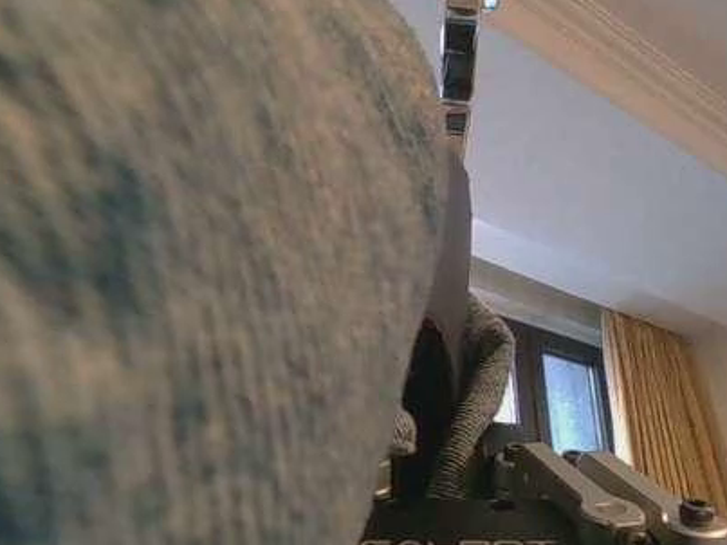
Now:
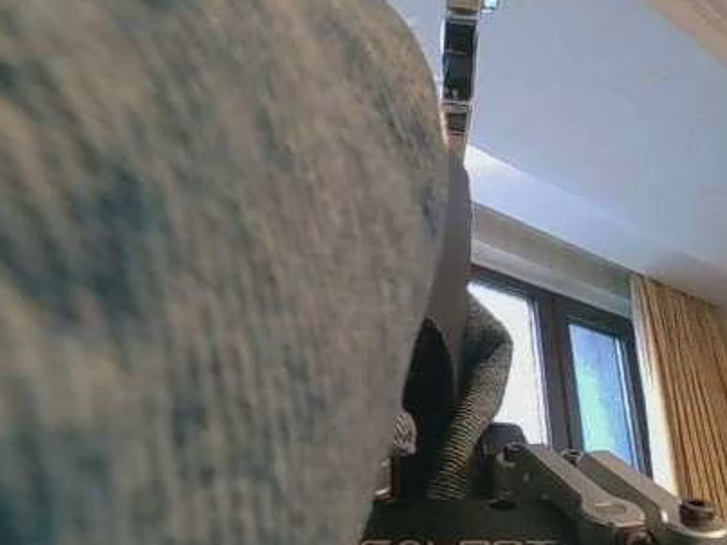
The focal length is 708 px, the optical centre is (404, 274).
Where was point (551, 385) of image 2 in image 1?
[520, 411]
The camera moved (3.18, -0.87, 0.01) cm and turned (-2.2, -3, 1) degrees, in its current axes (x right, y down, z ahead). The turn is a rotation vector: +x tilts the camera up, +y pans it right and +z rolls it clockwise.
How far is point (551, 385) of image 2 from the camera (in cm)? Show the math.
In image 1: (520, 411)
Lens distortion: small
With the camera's turn undone = (520, 411) rotated by (2.2, 3, -1) degrees = (560, 382)
Parallax in x = 560 - 551 = 9 px, too small to triangulate
Estimated depth ≈ 274.0 cm
